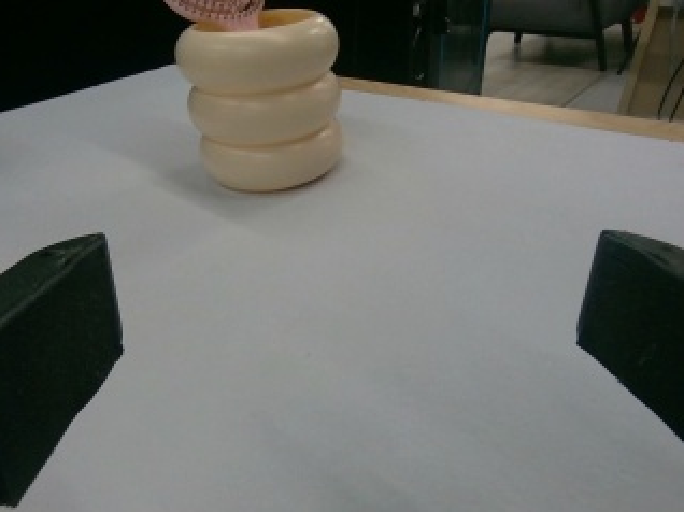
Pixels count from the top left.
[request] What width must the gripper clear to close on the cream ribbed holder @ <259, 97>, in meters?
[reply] I'd put it at 0.096 meters.
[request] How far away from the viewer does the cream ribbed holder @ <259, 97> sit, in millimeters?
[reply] Depth: 278 millimeters.
